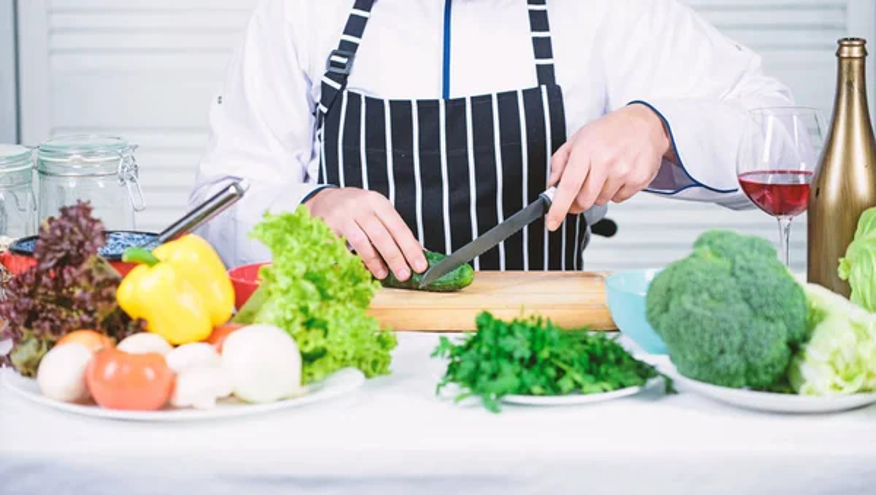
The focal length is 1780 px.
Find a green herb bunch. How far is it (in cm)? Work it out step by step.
Position in the image: (538, 362)
Edges: (432, 354), (669, 380)
Apparent span = √((669 - 432)² + (380 - 354)²) = 238 px
Real span ≈ 20.4 cm
Distance = focal length · real span / apparent span = 1780 · 20.4 / 238 = 152.6 cm
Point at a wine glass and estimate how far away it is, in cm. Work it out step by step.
Position in the image: (780, 162)
Edges: (783, 107), (784, 263)
Apparent span = √((784 - 783)² + (263 - 107)²) = 156 px
Real span ≈ 15.7 cm
Distance = focal length · real span / apparent span = 1780 · 15.7 / 156 = 179.1 cm
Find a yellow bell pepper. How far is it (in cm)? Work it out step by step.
Position in the image: (177, 289)
Edges: (126, 276), (232, 304)
Apparent span = √((232 - 126)² + (304 - 276)²) = 110 px
Real span ≈ 9.7 cm
Distance = focal length · real span / apparent span = 1780 · 9.7 / 110 = 157.0 cm
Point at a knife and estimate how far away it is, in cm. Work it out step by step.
Position in the image: (491, 238)
Edges: (419, 285), (555, 193)
Apparent span = √((555 - 419)² + (285 - 193)²) = 164 px
Real span ≈ 17.7 cm
Distance = focal length · real span / apparent span = 1780 · 17.7 / 164 = 192.1 cm
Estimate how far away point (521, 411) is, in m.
1.533
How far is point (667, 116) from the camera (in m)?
2.147
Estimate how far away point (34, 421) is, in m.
1.511
